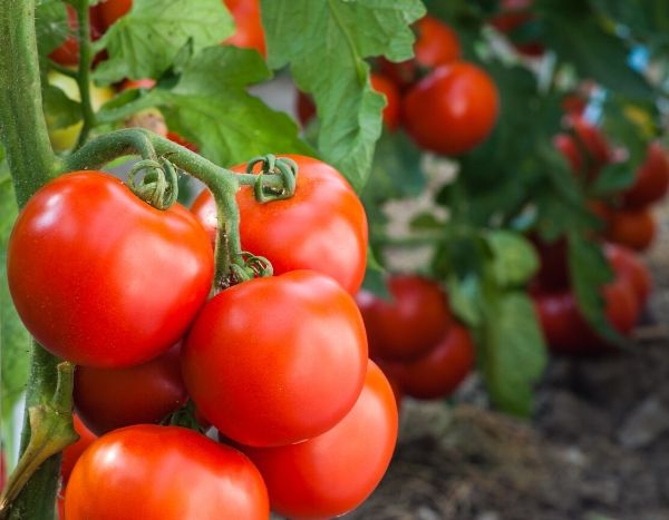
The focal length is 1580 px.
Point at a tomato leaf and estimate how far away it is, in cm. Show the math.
Position in the image: (225, 108)
Edges: (181, 79), (312, 153)
Span in pixels = sqrt((312 - 181)^2 + (153 - 79)^2) = 150 px
Physical span ≈ 6.8 cm
Depth = focal length * physical span / span in pixels = 1580 * 6.8 / 150 = 71.6 cm
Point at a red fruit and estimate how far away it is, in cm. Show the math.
Position in the image: (452, 108)
Edges: (409, 135), (493, 82)
Span in pixels = sqrt((493 - 409)^2 + (135 - 82)^2) = 99 px
Physical span ≈ 6.7 cm
Depth = focal length * physical span / span in pixels = 1580 * 6.7 / 99 = 106.9 cm
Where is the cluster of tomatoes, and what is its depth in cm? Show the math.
Position in the image: (612, 238)
Edges: (583, 100), (583, 352)
Span in pixels = 352 - 100 = 252 px
Physical span ≈ 24.0 cm
Depth = focal length * physical span / span in pixels = 1580 * 24.0 / 252 = 150.5 cm
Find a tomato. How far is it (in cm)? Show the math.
Position in the image: (105, 272)
Edges: (13, 232), (196, 310)
Span in pixels = sqrt((196 - 13)^2 + (310 - 232)^2) = 199 px
Physical span ≈ 7.3 cm
Depth = focal length * physical span / span in pixels = 1580 * 7.3 / 199 = 58.0 cm
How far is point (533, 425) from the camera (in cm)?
141.6
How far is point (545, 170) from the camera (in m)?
1.340
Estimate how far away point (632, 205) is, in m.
1.585
